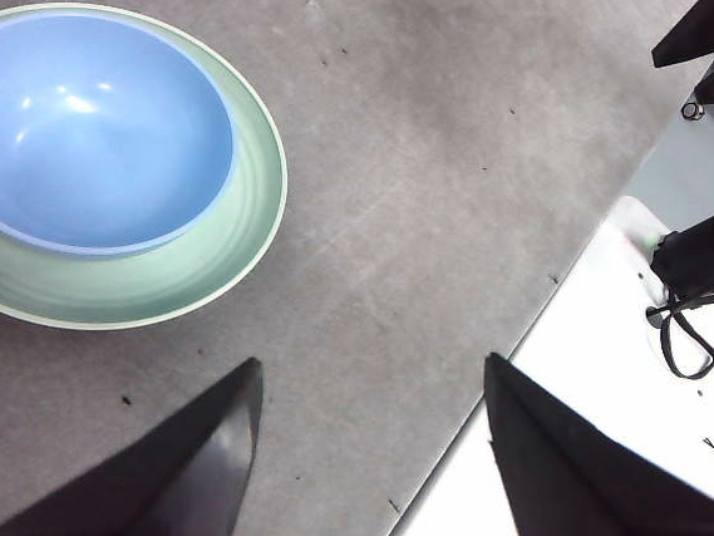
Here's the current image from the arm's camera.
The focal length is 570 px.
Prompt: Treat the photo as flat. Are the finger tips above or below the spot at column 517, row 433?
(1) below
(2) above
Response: (2) above

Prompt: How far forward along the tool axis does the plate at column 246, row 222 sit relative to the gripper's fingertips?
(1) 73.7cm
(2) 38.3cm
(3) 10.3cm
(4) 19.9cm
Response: (4) 19.9cm

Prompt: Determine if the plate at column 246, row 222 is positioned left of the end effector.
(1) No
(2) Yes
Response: (2) Yes

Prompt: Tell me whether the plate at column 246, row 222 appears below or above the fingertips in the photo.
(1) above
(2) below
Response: (1) above

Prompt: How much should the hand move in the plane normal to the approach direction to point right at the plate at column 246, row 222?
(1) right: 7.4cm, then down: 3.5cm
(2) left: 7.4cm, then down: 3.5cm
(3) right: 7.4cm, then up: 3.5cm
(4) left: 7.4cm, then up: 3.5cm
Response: (2) left: 7.4cm, then down: 3.5cm

